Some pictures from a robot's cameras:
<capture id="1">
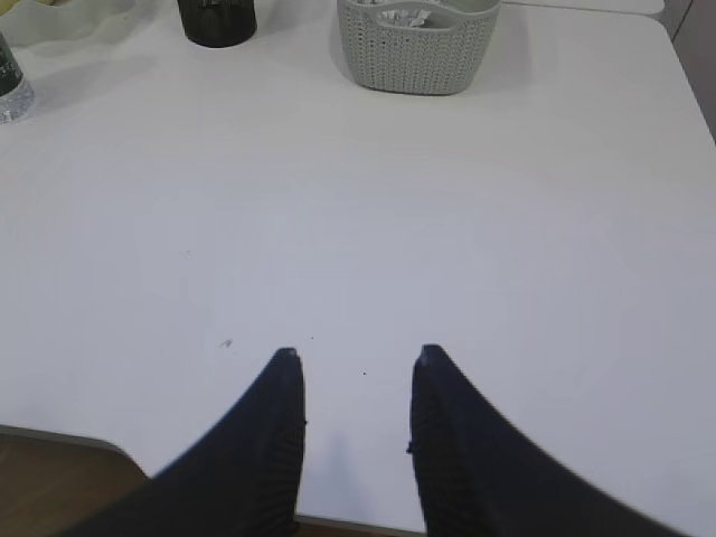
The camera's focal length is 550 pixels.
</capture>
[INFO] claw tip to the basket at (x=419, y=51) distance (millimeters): 429
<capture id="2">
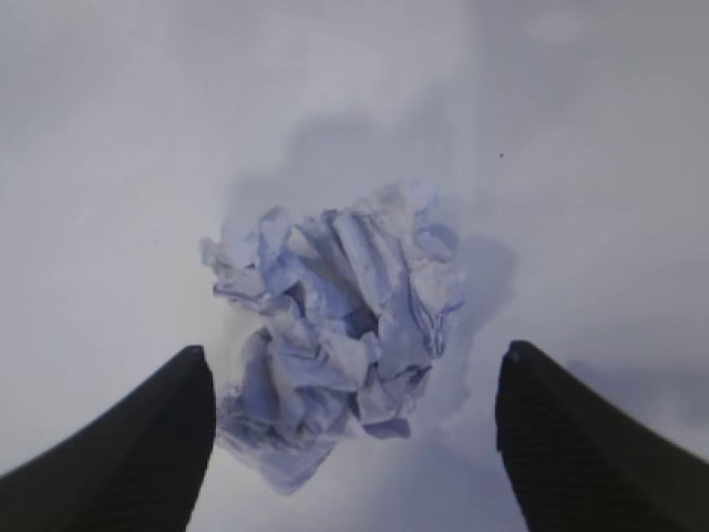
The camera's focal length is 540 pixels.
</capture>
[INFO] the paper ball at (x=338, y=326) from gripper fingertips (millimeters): 8
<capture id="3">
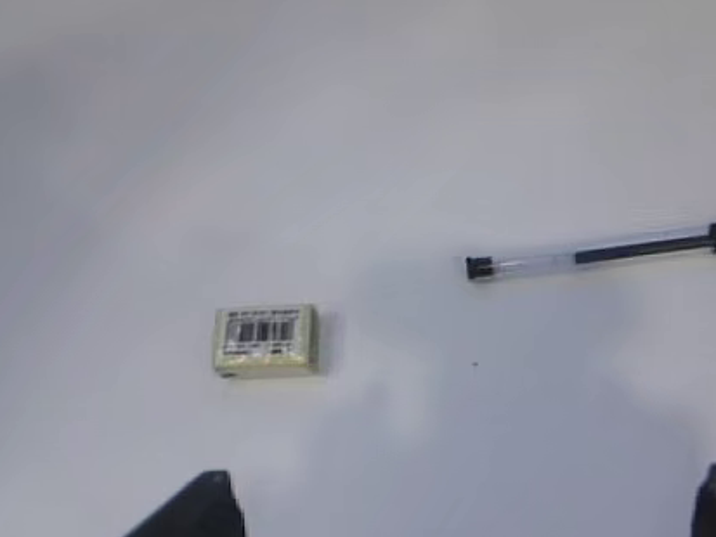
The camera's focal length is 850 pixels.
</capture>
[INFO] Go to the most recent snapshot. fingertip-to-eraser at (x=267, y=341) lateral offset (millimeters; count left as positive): +60
